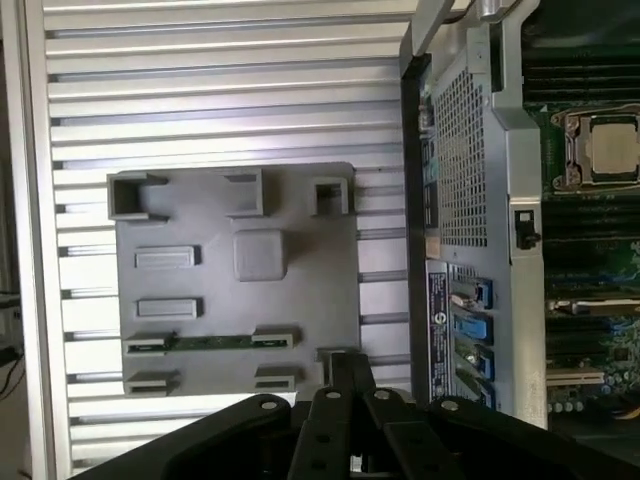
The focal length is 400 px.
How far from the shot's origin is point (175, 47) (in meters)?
0.362

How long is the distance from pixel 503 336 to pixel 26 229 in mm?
404

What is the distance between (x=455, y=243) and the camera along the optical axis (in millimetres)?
274

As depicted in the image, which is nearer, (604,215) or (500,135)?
(500,135)

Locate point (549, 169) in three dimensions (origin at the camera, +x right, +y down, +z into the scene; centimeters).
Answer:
(20.4, -6.6, 34.5)

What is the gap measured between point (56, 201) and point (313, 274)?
249 mm

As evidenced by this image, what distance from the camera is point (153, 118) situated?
0.363 m

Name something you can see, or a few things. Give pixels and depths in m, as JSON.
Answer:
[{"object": "light grey fixture", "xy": [300, 299], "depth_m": 0.358}, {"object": "case wall", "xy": [469, 151], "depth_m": 0.241}]

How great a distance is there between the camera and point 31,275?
0.361 m

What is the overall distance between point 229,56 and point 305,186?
14.1 cm

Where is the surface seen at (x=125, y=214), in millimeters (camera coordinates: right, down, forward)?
(-157, -24, 318)

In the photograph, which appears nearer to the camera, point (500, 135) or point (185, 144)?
point (500, 135)

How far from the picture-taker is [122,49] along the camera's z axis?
0.362 meters

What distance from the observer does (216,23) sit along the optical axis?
362 millimetres

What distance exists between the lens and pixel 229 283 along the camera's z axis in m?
0.356

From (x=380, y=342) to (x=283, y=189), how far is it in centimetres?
16.7

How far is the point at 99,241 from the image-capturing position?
0.363 metres
